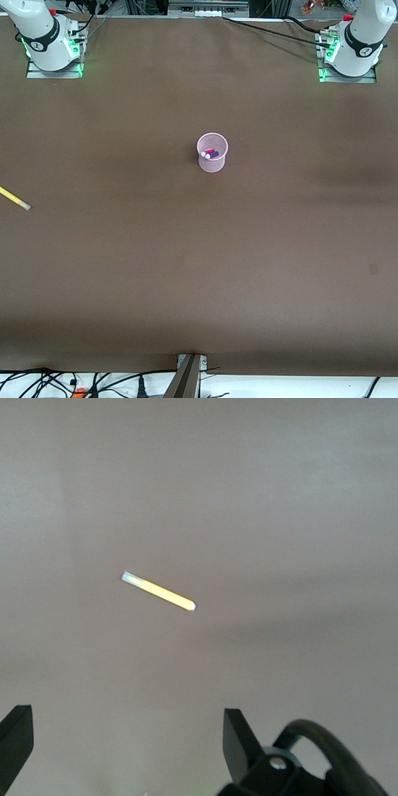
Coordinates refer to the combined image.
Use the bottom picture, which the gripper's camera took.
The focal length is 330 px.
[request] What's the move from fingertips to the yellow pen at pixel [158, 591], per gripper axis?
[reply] Right by 1in / up by 1in / forward by 15in.
